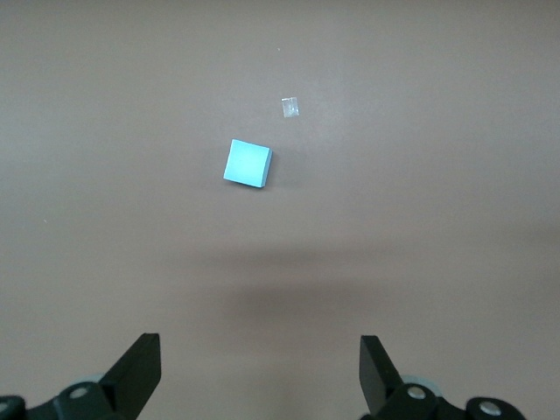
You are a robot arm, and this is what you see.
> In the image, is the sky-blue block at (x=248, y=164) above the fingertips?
Yes.
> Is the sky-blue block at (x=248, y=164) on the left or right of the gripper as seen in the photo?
The sky-blue block at (x=248, y=164)? left.
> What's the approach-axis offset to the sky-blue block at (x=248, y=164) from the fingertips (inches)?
Still 14.4in.
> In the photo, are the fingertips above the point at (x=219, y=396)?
Yes.
